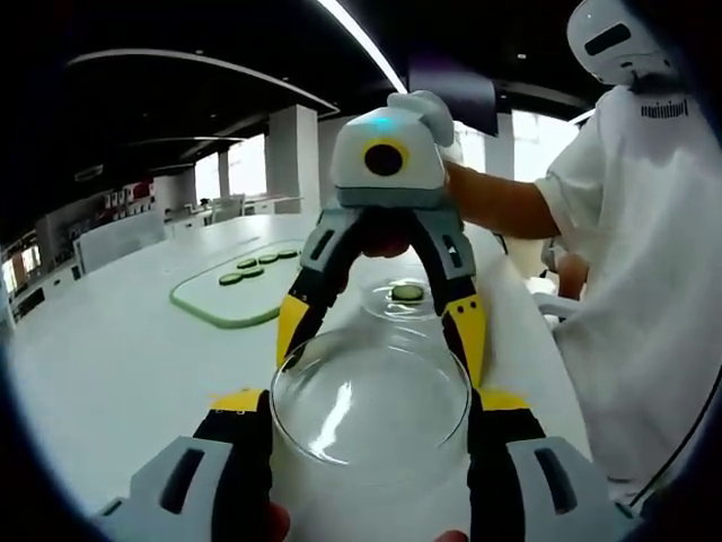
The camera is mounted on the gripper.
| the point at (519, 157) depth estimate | 3.526 m |
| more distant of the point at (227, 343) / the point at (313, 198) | the point at (313, 198) |
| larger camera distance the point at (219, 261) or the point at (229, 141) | the point at (229, 141) |
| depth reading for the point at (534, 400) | 0.104 m |
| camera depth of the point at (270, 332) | 0.185 m |
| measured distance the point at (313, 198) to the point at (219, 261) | 4.395 m |
